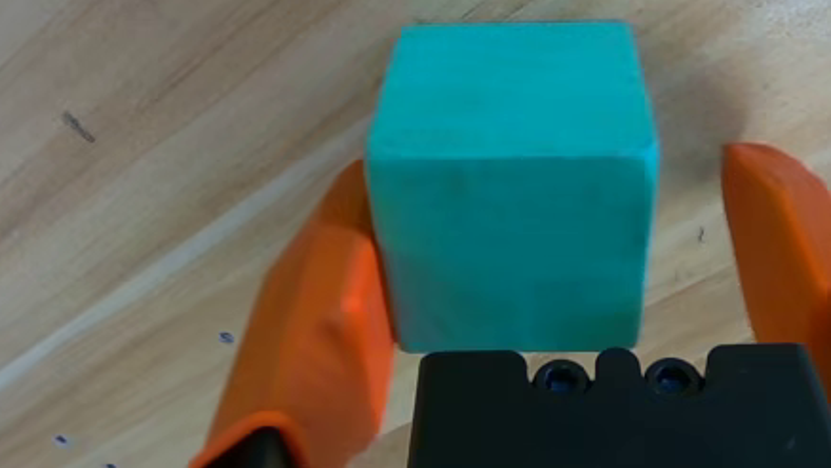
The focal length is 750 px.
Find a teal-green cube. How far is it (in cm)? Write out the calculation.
Location: (512, 147)
Opposite edges: (370, 188), (655, 185)
Size in the image = √((655 - 370)² + (188 - 185)²) = 285 px
Actual size ≈ 4.0 cm
Distance from the camera = focal length · actual size / size in the image = 750 · 4.0 / 285 = 10.5 cm
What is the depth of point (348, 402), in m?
0.102
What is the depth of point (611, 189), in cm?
10.5
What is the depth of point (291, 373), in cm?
9.2
